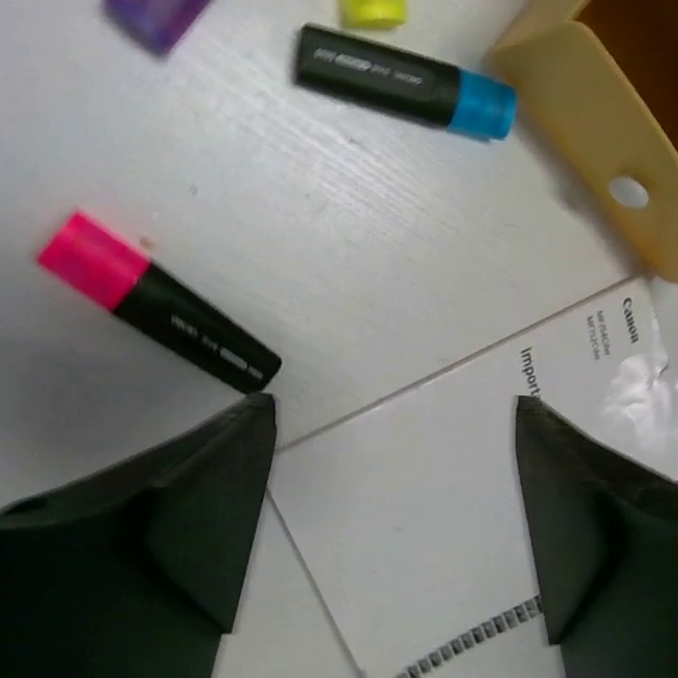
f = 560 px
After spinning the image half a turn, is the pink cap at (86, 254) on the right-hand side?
Yes

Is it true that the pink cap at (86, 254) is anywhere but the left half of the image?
No

